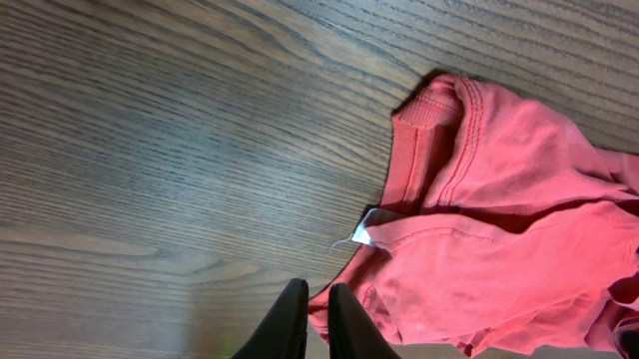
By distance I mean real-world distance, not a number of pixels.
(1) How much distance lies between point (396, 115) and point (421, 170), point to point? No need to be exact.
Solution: 0.04 m.
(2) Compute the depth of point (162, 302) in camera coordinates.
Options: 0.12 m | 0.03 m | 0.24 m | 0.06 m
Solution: 0.24 m
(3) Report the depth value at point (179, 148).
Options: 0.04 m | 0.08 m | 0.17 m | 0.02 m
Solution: 0.17 m
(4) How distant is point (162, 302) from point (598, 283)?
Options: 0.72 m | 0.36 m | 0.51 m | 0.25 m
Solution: 0.36 m
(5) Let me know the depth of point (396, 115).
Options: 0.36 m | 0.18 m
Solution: 0.18 m
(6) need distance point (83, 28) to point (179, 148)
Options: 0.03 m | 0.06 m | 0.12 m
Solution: 0.06 m
